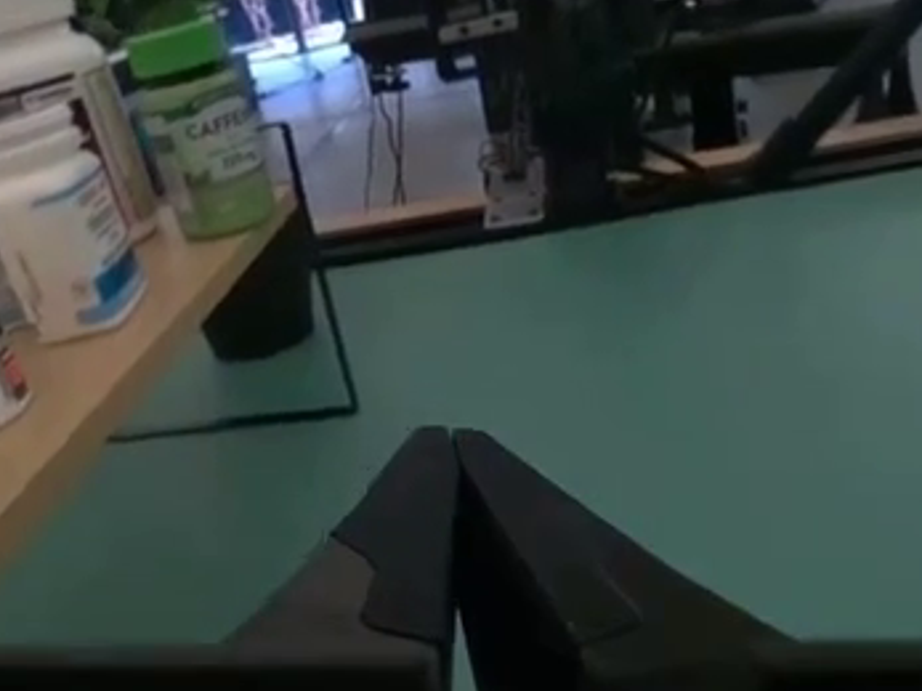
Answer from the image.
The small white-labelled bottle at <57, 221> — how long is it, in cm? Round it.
7
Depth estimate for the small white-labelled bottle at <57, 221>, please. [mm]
307
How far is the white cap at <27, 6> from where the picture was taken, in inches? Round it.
15
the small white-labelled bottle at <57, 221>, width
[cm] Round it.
5
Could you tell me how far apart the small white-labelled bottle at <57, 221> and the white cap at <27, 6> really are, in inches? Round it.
6
